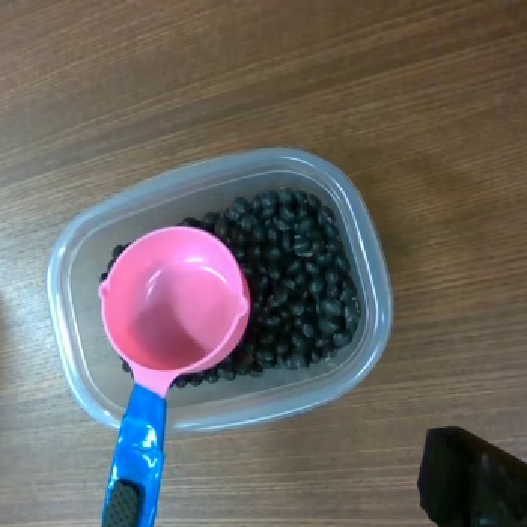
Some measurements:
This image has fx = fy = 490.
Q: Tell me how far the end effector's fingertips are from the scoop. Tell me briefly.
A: Around 6.8in to the scoop.
